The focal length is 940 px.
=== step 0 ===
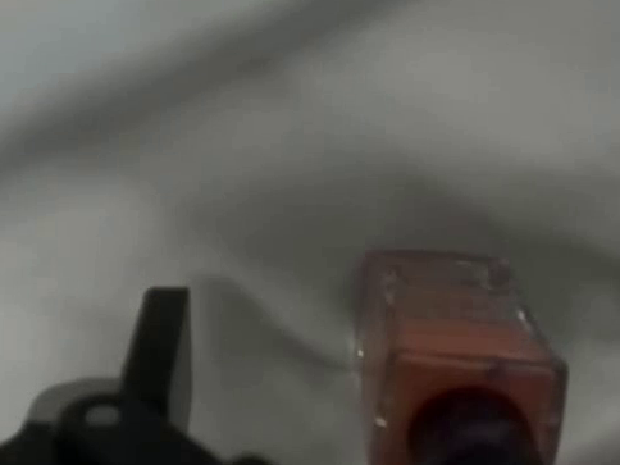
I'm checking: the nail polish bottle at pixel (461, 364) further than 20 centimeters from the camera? no
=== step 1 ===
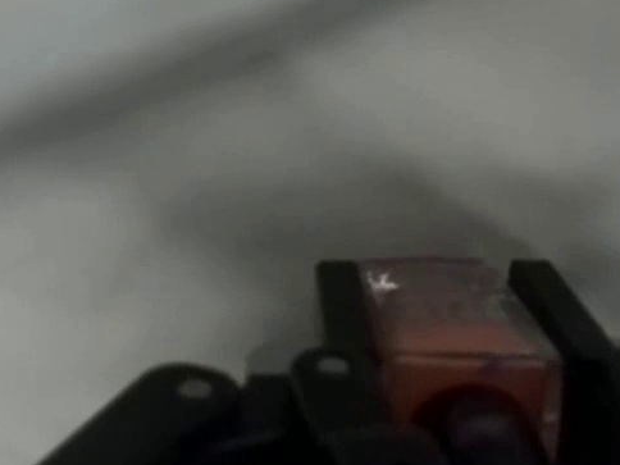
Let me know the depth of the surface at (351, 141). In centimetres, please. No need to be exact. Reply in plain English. 17 centimeters, roughly.
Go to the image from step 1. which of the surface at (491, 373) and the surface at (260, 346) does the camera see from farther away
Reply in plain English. The surface at (260, 346) is more distant.
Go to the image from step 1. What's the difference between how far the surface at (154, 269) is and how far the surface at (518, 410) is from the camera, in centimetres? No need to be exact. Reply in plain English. I'd say 4 centimeters.
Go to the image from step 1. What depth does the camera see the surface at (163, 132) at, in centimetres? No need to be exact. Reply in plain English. It's roughly 16 centimeters from the lens.
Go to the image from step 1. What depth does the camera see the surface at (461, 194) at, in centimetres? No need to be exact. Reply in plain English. The camera is 17 centimeters from the surface at (461, 194).
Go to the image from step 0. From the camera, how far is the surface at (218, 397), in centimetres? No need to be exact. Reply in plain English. I'd estimate 18 centimeters.
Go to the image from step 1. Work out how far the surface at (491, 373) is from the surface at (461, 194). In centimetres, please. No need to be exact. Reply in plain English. About 5 centimeters.
